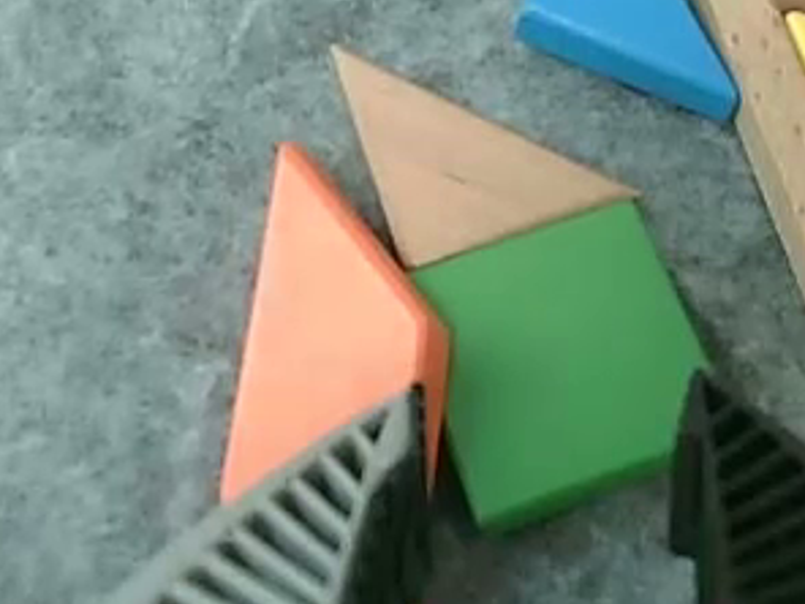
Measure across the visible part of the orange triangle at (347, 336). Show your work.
Actual size ≈ 2.6 cm
Endpoints: (250, 320), (446, 354)
Size in pixels = √((446 − 250)² + (354 − 320)²) = 199 px
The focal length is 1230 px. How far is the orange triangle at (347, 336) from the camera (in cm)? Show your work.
Distance from the camera = focal length × actual size / size in pixels = 1230 × 2.6 / 199 = 16.1 cm
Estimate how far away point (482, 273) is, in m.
0.157
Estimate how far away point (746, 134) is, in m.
0.178
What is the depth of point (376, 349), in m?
0.147
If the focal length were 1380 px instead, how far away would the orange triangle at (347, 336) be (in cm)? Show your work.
Distance from the camera = focal length × actual size / size in pixels = 1380 × 2.6 / 199 = 18.0 cm
